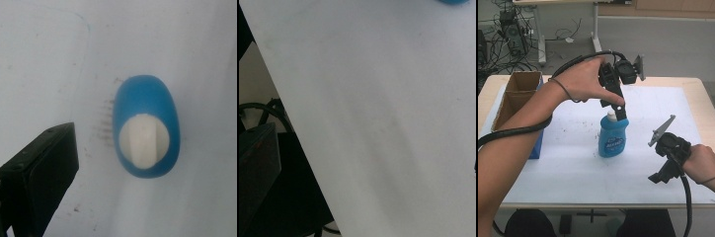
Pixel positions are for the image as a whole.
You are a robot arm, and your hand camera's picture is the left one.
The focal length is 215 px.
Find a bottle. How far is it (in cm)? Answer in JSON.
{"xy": [148, 124], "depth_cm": 13.4}
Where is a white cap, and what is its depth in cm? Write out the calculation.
Position in the image: (144, 138)
Edge pixels: (125, 122), (161, 157)
Apparent size = √((161 − 125)² + (157 − 122)²) = 50 px
Physical size ≈ 3.3 cm
Distance = focal length × physical size ÷ apparent size = 215 × 3.3 ÷ 50 = 14.2 cm
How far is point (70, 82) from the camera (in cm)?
33.0
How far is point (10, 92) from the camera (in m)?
0.34
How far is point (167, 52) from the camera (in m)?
0.32
